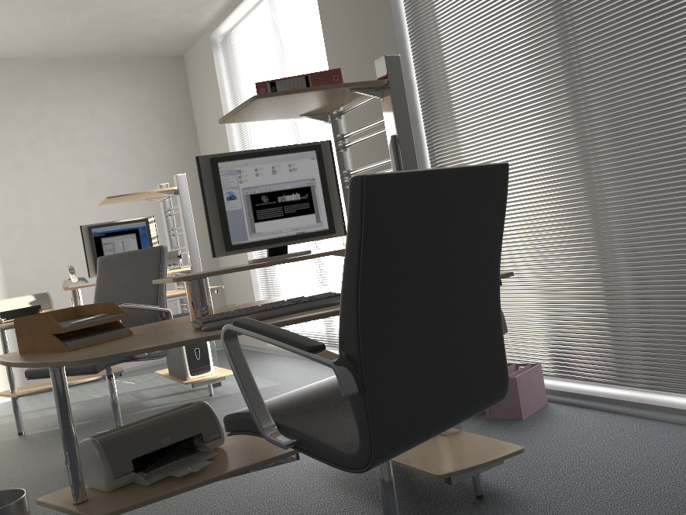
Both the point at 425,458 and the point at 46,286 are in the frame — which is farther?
the point at 46,286

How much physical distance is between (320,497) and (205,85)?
4898 millimetres

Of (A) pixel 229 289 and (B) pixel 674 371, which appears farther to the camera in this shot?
(A) pixel 229 289

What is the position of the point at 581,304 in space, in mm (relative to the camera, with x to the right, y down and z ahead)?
(1083, 213, 3101)

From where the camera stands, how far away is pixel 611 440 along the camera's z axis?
102 inches

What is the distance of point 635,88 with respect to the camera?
268cm

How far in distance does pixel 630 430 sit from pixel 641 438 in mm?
101

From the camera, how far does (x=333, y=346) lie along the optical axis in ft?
17.3

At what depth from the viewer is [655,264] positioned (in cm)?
273

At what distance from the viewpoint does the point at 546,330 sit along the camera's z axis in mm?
3312

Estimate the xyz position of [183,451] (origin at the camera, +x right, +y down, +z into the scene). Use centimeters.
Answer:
(-54, 65, 233)

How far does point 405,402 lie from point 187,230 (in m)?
3.79

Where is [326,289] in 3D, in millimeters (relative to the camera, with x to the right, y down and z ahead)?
(-65, 129, 2764)

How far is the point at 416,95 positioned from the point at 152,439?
2473mm

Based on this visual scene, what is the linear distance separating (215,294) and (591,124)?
481 centimetres

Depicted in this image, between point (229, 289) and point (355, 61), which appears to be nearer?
point (355, 61)

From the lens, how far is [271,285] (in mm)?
6111

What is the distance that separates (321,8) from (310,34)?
1.12 ft

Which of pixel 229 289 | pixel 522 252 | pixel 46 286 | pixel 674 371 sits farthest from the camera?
pixel 229 289

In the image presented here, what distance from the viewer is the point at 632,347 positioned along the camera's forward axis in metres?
2.90

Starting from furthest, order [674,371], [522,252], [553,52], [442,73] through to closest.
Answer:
1. [442,73]
2. [522,252]
3. [553,52]
4. [674,371]

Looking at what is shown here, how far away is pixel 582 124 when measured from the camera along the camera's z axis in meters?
2.92

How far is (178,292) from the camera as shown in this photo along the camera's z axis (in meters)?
4.86
